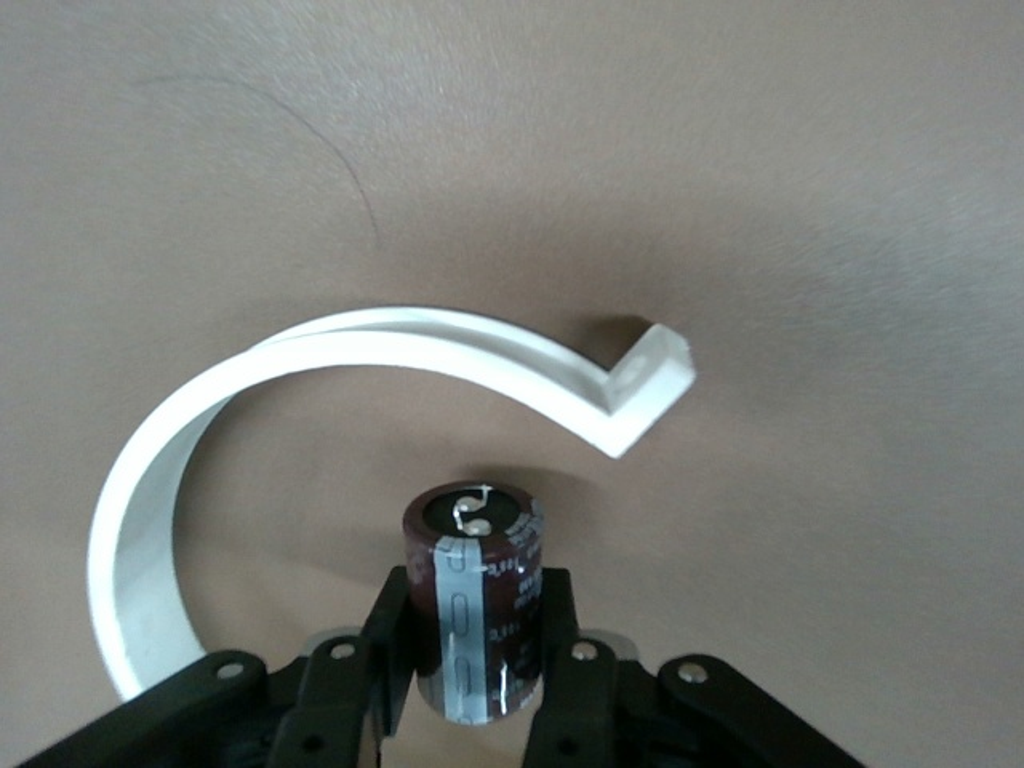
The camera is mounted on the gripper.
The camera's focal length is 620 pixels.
(1) Ignoring the half of the frame that the white arc bracket at column 148, row 639 is in, which half remains to look at, right or left?
Solution: right
(2) Moving the white arc bracket at column 148, row 639 the greatest distance sideways to touch a side border, which border, left or right, would it touch?
Solution: right
